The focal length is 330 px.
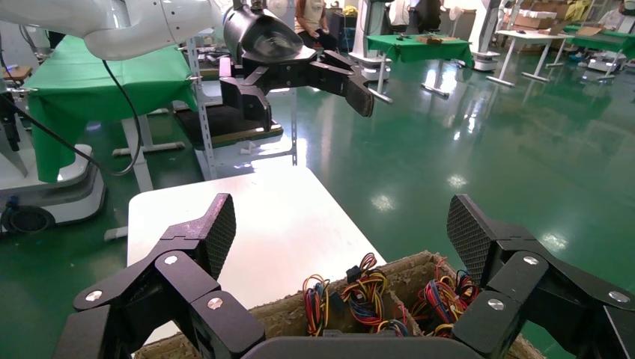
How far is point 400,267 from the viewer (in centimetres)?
43.1

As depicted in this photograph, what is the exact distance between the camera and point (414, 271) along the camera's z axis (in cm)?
43.9

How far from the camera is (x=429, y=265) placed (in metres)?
0.446

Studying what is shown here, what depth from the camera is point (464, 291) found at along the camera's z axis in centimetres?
38.0

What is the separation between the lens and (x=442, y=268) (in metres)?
0.433
